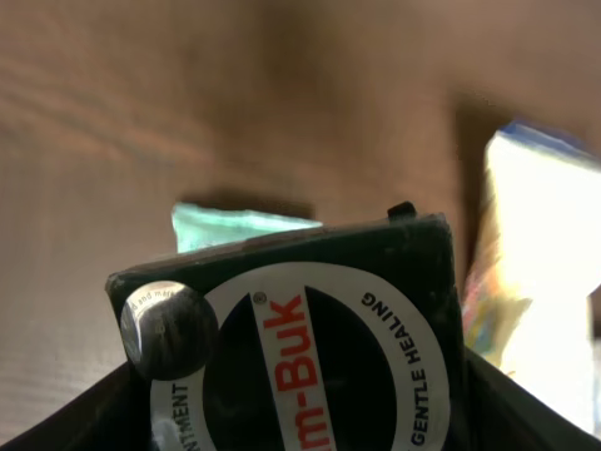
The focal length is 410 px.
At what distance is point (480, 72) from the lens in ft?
0.955

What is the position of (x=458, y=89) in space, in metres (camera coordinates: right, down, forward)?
(0.112, -0.096, 0.287)

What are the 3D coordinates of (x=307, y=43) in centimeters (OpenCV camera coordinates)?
(0.4, -11.7, 26.2)

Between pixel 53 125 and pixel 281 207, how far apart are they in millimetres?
138

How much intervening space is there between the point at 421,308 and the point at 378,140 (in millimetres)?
215

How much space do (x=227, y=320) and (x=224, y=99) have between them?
20.4 centimetres

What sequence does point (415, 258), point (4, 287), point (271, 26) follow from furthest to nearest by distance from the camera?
1. point (271, 26)
2. point (4, 287)
3. point (415, 258)

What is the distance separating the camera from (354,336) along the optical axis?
0.235 feet

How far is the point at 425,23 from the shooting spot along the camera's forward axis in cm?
28.2

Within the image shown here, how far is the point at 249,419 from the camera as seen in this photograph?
0.073 metres

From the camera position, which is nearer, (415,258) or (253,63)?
(415,258)

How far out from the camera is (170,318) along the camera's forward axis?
0.227 feet

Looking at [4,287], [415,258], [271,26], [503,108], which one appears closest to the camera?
[415,258]

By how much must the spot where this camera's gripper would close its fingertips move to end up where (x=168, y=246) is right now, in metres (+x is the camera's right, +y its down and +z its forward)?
(-0.077, -0.022, 0.145)

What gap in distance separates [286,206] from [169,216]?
7.1 cm

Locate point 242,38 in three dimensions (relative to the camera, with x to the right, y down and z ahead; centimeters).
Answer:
(-3.6, -11.6, 25.2)

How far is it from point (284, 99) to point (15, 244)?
177 millimetres

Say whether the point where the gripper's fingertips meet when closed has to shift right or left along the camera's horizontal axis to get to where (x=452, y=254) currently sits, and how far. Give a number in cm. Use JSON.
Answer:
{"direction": "right", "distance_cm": 2.8}

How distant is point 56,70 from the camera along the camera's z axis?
0.749ft

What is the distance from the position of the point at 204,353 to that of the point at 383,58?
255mm

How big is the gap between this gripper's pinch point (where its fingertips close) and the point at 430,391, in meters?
0.034

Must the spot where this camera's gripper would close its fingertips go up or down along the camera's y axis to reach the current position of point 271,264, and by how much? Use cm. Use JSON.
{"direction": "up", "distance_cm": 2.7}

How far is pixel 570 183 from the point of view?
0.217m

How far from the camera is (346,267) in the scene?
0.071 metres

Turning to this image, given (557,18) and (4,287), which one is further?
(557,18)

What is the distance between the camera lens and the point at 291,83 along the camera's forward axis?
259 millimetres

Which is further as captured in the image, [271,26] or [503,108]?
[503,108]
